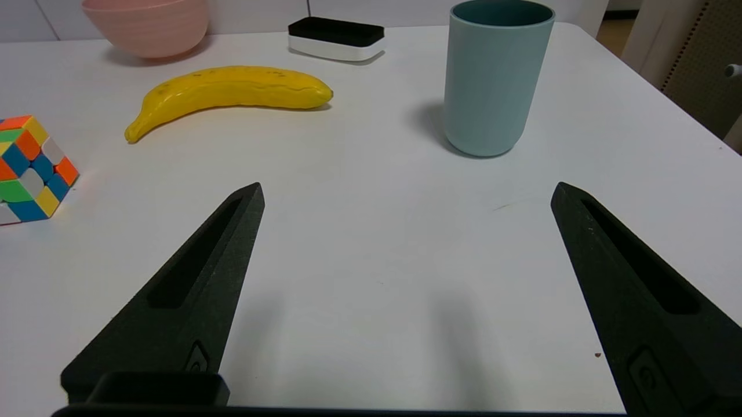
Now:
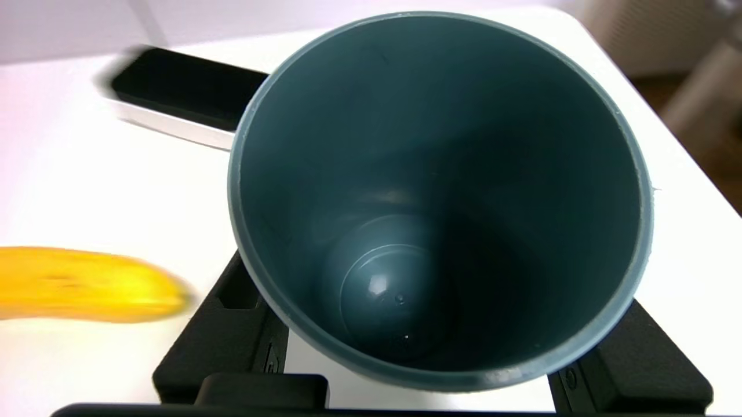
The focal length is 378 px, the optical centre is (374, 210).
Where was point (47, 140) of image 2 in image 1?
[244, 56]
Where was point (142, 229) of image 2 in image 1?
hidden
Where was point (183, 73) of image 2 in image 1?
[327, 23]
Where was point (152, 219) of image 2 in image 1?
hidden
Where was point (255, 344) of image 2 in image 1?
on the gripper
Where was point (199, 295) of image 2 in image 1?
[330, 106]
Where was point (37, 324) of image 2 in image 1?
[244, 110]
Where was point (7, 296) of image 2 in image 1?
[244, 79]
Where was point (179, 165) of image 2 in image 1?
[319, 66]
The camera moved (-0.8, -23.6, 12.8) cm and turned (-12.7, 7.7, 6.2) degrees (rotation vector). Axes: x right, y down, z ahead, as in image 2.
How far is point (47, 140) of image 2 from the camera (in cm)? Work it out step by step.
Match in image 1: (244, 56)
Lens distortion: small
Without the rotation = (244, 56) rotated by (12.7, -7.7, -6.2) degrees = (138, -46)
Shift in y = -46 - 140 = -186 px
Pixels from centre = -46 - 210 = -256 px
Depth = (focal length * move down - pixels from centre * move ahead) / shift = (378 * (-23.6) - (-256) * 12.8) / (-186) = (-8920.8 - (-3276.8)) / (-186) = -5644 / (-186) = 30.3 cm
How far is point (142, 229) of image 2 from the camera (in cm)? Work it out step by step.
Match in image 1: hidden, so can't triangulate
Depth by eye ≈ 25.1 cm
